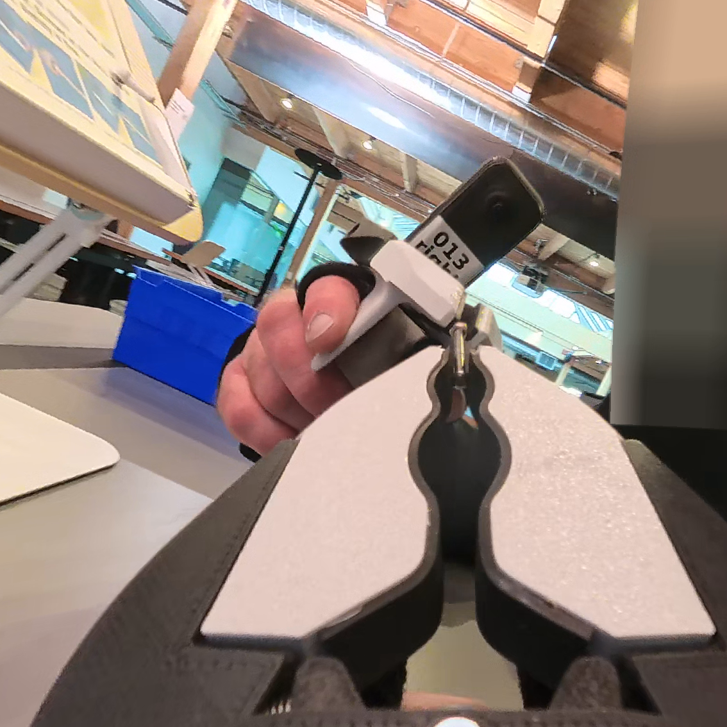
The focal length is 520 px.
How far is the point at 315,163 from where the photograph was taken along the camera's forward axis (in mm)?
4154

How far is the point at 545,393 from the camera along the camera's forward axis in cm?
10.1

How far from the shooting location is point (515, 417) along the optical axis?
0.313ft

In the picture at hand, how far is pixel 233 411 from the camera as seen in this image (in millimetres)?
244

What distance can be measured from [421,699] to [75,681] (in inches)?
9.05

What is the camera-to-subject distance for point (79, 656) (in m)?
0.066

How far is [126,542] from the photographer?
0.289m

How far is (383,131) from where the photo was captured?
458.5 centimetres

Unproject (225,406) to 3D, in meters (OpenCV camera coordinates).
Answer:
(-0.058, 0.021, 0.248)

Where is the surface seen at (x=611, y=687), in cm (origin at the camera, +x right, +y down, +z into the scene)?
(2.7, 3.6, 5.1)

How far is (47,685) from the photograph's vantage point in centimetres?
19.1

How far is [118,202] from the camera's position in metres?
0.326

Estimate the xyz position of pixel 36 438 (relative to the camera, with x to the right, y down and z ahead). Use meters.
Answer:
(-0.193, 0.048, 0.360)
